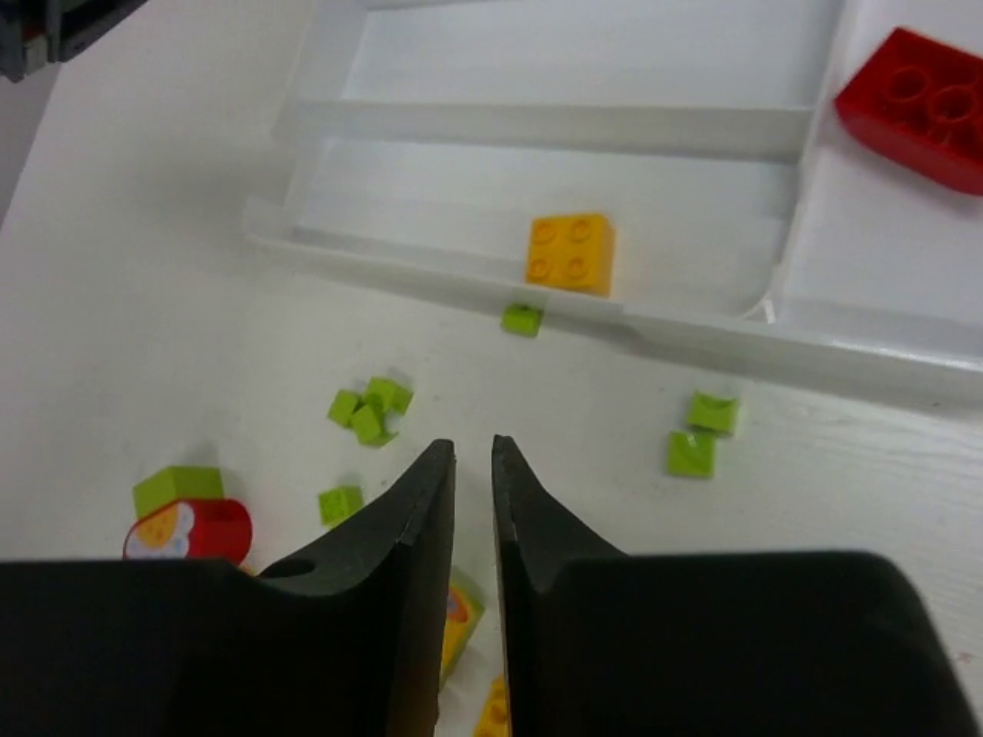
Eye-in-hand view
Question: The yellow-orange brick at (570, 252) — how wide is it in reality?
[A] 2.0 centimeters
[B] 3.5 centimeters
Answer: B

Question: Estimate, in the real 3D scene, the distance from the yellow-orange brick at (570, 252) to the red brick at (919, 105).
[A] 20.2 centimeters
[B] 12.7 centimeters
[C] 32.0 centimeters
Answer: B

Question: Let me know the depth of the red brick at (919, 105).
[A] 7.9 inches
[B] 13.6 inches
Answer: A

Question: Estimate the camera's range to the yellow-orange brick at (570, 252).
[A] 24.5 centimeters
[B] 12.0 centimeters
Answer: A

